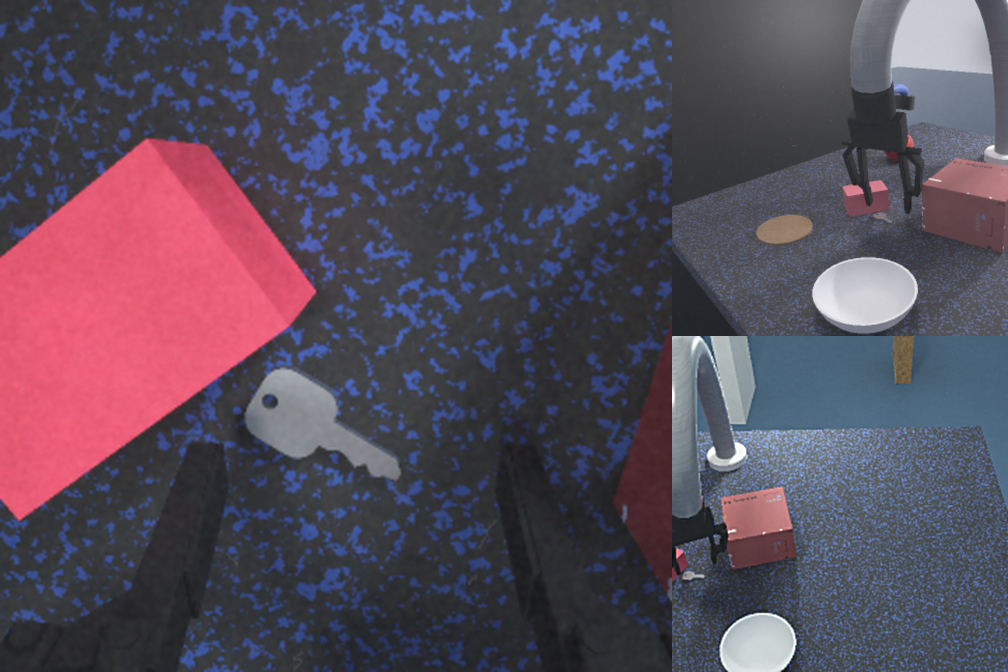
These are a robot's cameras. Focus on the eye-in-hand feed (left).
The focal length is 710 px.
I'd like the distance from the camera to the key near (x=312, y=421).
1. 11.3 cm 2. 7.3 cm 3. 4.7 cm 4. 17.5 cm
4.
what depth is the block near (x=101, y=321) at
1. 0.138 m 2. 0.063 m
1.
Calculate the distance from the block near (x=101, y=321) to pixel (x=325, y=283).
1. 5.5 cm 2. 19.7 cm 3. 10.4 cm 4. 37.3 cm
1.
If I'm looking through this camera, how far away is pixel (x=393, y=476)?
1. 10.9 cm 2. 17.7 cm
2.
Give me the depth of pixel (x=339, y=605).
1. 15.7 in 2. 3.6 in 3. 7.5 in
3.
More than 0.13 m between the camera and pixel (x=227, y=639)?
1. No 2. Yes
2.
